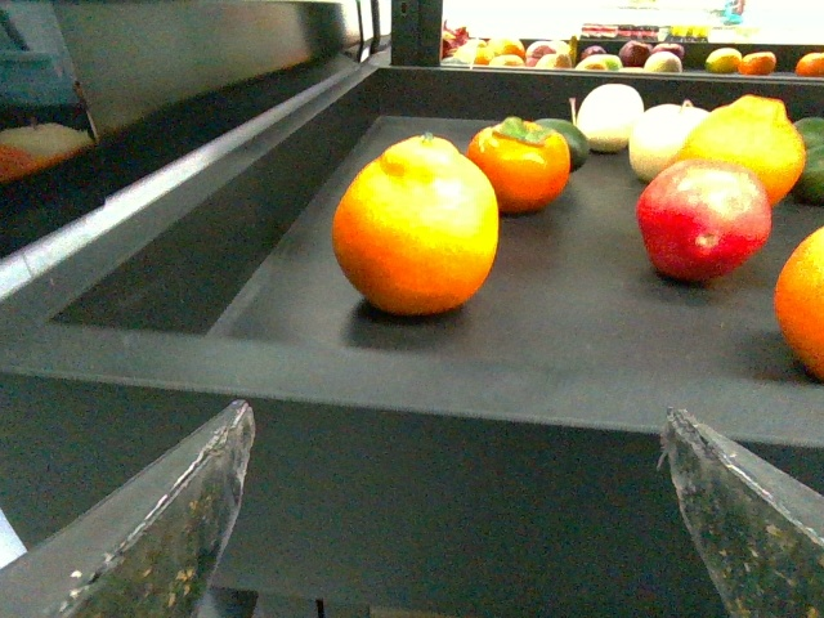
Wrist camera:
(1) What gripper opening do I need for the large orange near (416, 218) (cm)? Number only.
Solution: 9.0
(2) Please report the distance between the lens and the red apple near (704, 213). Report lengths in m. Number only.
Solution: 0.296
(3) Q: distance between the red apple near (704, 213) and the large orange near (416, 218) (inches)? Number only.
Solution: 6.9
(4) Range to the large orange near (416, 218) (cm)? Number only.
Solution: 24.6
